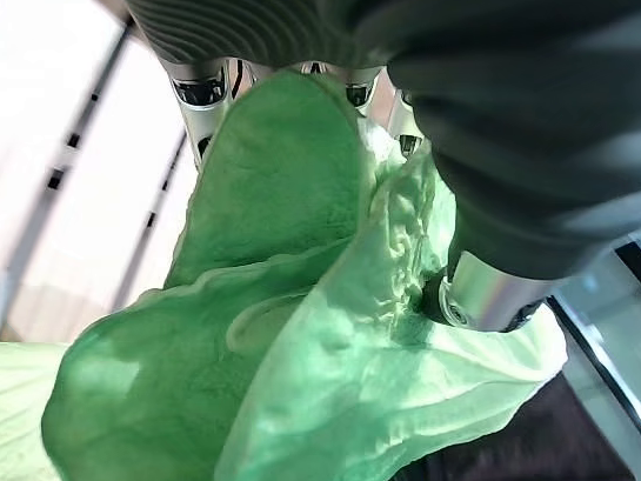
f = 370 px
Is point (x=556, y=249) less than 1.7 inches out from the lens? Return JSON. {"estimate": false}
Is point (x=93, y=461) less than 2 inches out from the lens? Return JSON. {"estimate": false}
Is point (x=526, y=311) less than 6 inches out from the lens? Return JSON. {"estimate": true}
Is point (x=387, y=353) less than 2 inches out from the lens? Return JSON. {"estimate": false}
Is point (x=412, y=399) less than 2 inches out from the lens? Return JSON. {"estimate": false}
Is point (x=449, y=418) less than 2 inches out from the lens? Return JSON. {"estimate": false}
